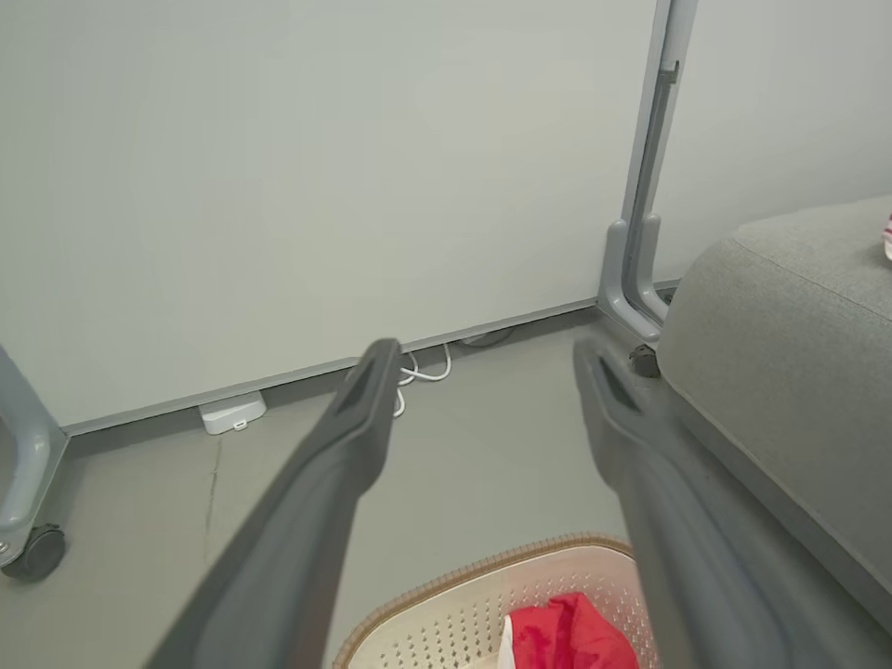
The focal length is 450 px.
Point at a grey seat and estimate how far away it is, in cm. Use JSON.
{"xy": [891, 393], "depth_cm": 38.1}
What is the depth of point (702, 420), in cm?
61.1
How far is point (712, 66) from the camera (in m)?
0.741
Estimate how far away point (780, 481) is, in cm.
49.9
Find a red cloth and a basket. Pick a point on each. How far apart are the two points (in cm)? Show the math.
Red cloth: at (564, 637), depth ≈ 40.0 cm
Basket: at (432, 630), depth ≈ 39.7 cm
Offset in the image plane ≈ 11.8 cm
Depth offset = 40.0 - 39.7 = 0.3 cm
Distance = sqrt(offset in the image plane^2 + depth offset^2) = sqrt(11.8^2 + 0.3^2) = 11.8 cm
